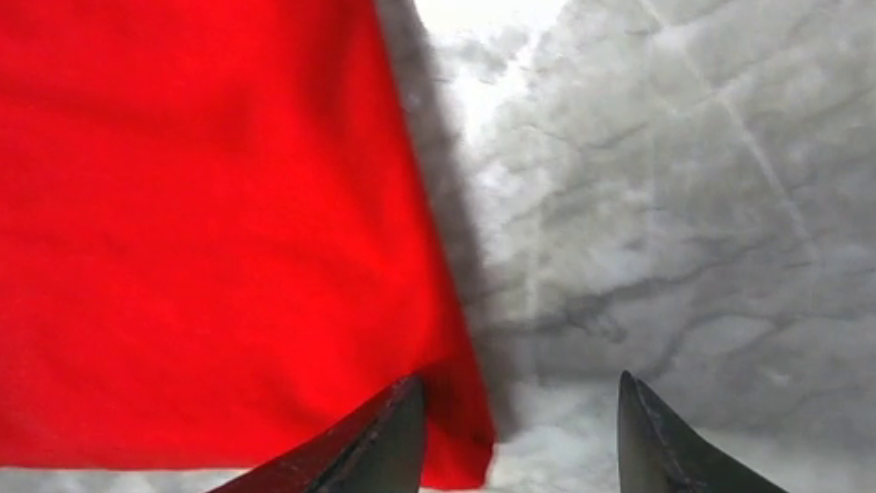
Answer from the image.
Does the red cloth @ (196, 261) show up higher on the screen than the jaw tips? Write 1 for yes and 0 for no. 1.
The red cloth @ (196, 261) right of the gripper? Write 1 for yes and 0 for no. 0
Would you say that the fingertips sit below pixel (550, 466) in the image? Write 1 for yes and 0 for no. 0.
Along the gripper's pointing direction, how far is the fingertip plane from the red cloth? Around 3 centimeters forward.
